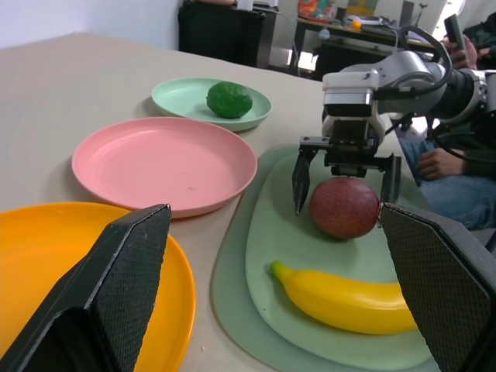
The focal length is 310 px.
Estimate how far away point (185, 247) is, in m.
0.26
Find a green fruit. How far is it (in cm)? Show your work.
Position in the image: (229, 100)
Endpoints: (207, 99), (251, 99)
Size in pixels = 251 − 207 = 44 px
Actual size ≈ 6.9 cm
Depth = focal length × actual size / size in pixels = 310 × 6.9 / 44 = 48.6 cm
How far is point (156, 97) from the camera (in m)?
0.48
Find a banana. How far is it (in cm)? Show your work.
Position in the image: (346, 304)
Endpoints: (338, 328), (347, 278)
Size in pixels = √((347 − 338)² + (328 − 278)²) = 51 px
Actual size ≈ 3.4 cm
Depth = focal length × actual size / size in pixels = 310 × 3.4 / 51 = 20.7 cm
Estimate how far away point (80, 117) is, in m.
0.42
